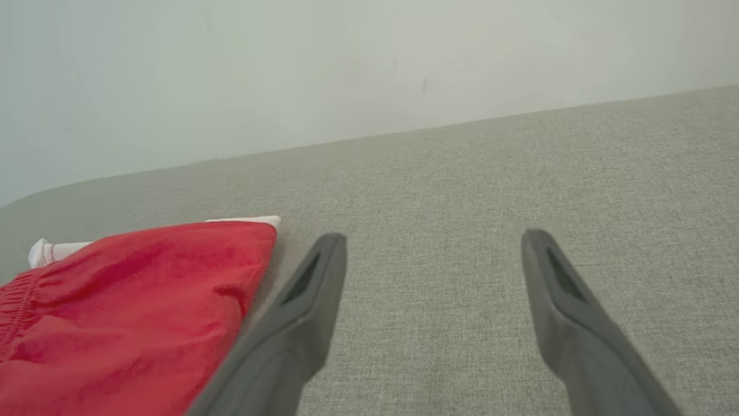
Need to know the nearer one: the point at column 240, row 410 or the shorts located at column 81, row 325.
The point at column 240, row 410
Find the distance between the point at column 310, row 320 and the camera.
3.4 inches
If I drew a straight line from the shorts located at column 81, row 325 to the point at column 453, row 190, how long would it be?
8.9 inches
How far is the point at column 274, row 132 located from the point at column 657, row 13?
21.6 inches
